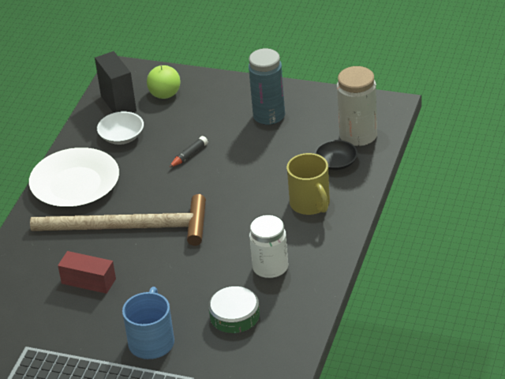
What distance separates the box near (x=115, y=83) from the camera, in feet? Just the number. Answer: 10.6
Let me know whether the bowl near (x=120, y=127) is farther from the camera than 6.7 feet. Answer: yes
i need the depth for the marker near (x=189, y=151)
Report lengths in feet. Just the number. Answer: 10.3
Work out how far the block near (x=87, y=272) is from the camera's viewpoint. Report lengths in feet. Just the number. Answer: 9.4
How long would a straight line from the box near (x=115, y=83) to the marker near (x=189, y=151) be, in feet? Just the number. Answer: 0.7
Which is closer: the point at (x=49, y=134), the point at (x=325, y=175)? Answer: point at (x=325, y=175)
Which object, the point at (x=470, y=235) or the point at (x=343, y=162), has more distance to the camera? Answer: point at (x=470, y=235)
